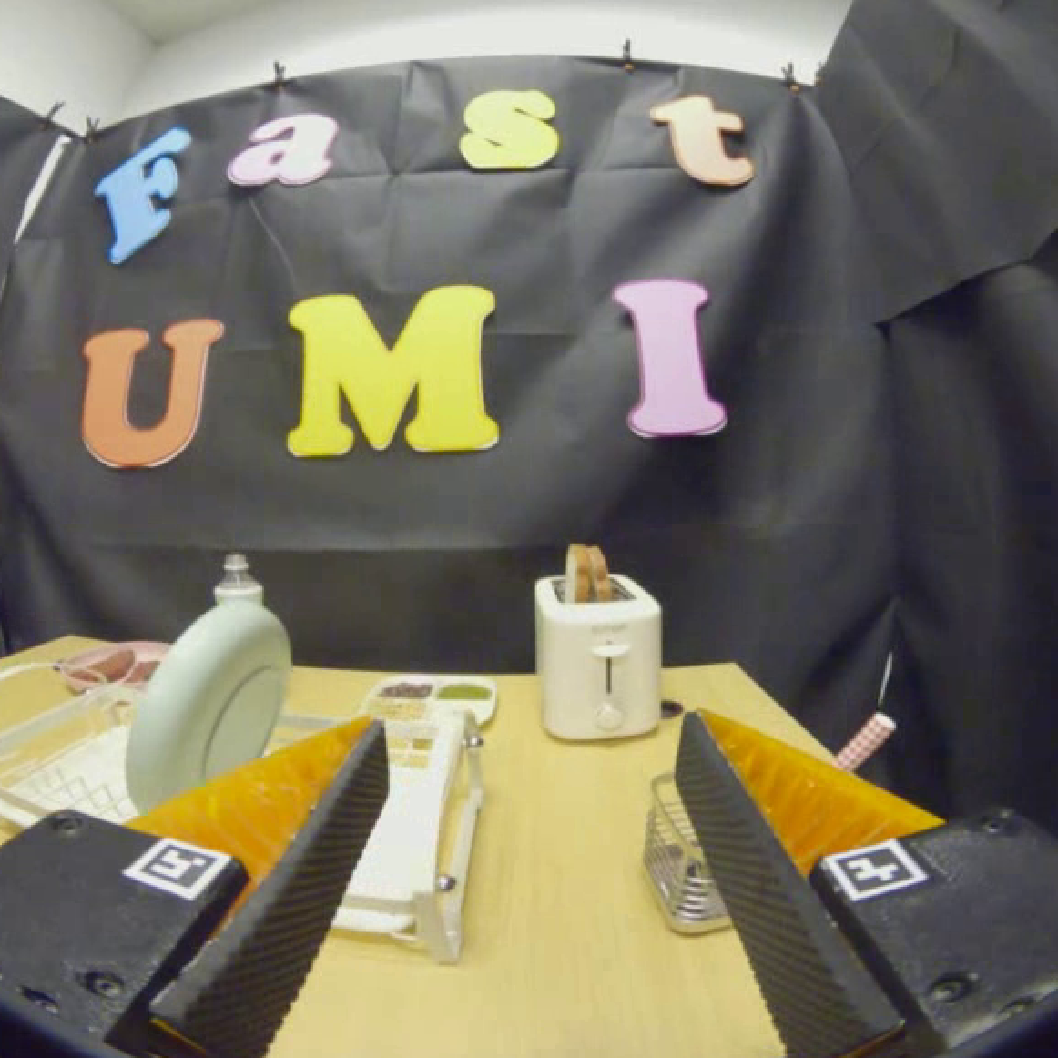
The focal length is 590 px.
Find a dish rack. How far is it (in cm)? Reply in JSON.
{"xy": [676, 865], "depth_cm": 26.1}
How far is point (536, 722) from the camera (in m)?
0.624
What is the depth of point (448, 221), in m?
0.954
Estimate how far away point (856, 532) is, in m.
0.937
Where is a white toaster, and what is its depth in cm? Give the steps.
Pixel: (594, 638)
Edges: (538, 659), (660, 655)
Span in the image = sqrt((660 - 538)^2 + (659 - 655)^2) = 122 px
True span ≈ 12.3 cm
Distance = focal length * true span / span in the image = 590 * 12.3 / 122 = 59.5 cm
